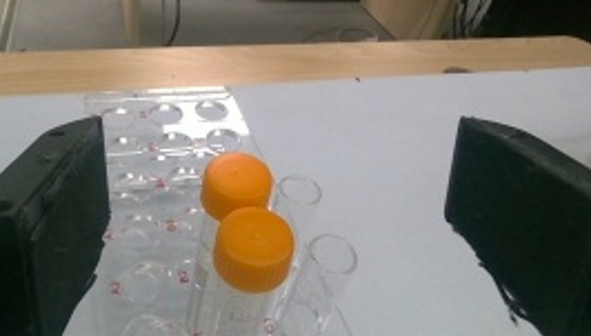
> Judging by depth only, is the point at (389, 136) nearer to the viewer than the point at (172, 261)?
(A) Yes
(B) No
(B)
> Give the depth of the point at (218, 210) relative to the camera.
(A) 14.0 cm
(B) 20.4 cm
(A)
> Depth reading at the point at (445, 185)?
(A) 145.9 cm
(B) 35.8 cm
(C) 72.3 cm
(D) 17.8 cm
(B)
